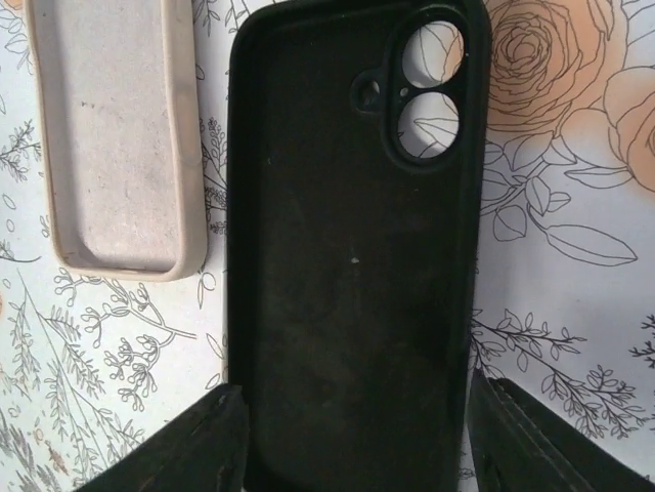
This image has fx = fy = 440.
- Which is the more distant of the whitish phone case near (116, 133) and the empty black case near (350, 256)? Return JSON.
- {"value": "whitish phone case"}
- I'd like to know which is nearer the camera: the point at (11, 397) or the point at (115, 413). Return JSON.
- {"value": "point at (115, 413)"}
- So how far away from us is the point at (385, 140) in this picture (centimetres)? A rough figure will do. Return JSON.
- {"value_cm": 12}
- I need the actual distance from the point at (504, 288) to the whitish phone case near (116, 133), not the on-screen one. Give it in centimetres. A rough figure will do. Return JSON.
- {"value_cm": 15}
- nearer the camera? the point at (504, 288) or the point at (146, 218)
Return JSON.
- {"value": "point at (504, 288)"}
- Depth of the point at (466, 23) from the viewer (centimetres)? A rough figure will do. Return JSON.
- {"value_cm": 10}
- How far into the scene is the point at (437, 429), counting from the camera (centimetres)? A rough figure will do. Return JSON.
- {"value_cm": 12}
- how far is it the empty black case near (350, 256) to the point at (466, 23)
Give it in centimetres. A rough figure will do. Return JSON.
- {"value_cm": 7}
